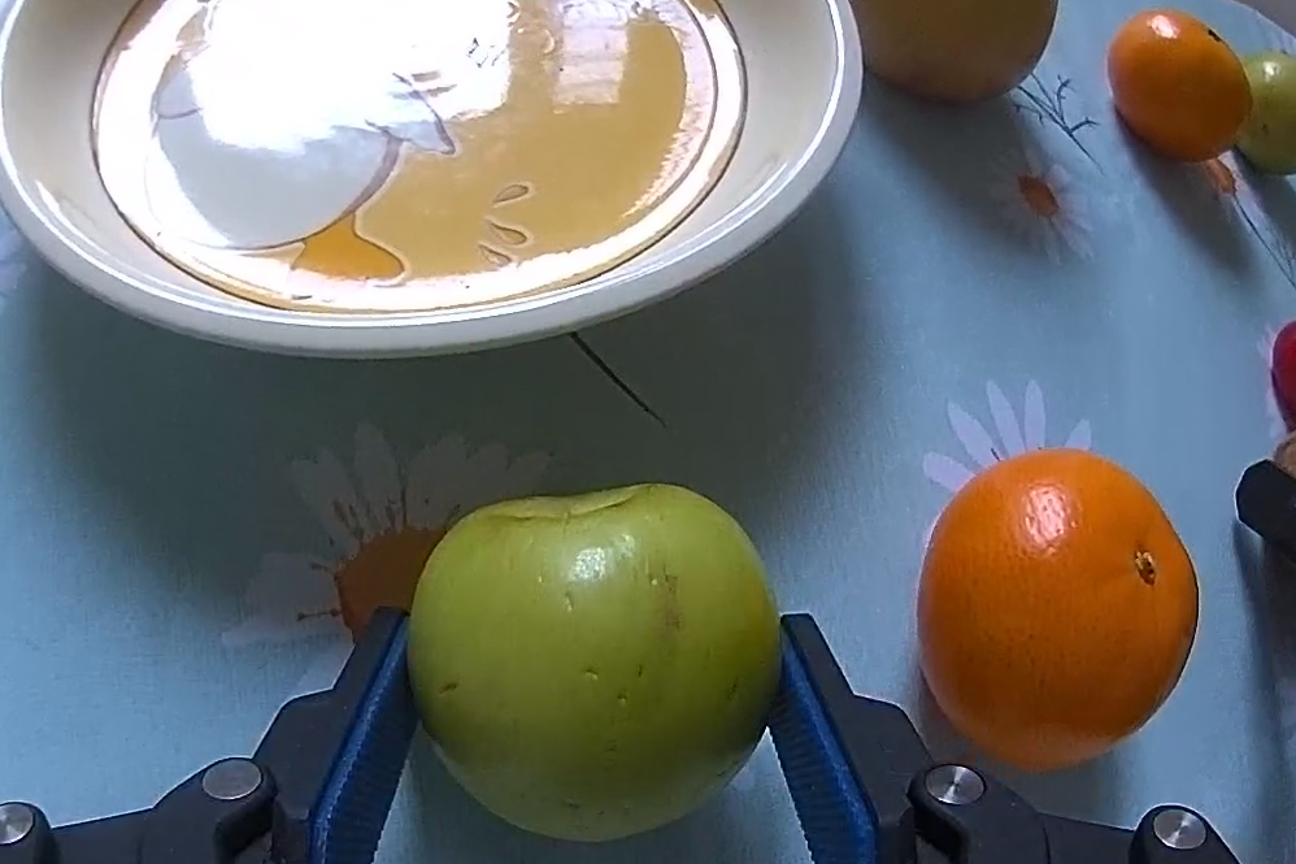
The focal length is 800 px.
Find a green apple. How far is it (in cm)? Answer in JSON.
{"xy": [594, 655], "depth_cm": 8.8}
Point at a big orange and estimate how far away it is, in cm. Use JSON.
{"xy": [1055, 606], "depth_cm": 10.7}
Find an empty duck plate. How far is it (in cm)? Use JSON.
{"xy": [418, 85], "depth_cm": 17.1}
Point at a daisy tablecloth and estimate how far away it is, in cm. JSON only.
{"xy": [108, 567], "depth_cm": 12.5}
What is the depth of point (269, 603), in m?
0.129
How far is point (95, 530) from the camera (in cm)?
12.8
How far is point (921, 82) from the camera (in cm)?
19.6
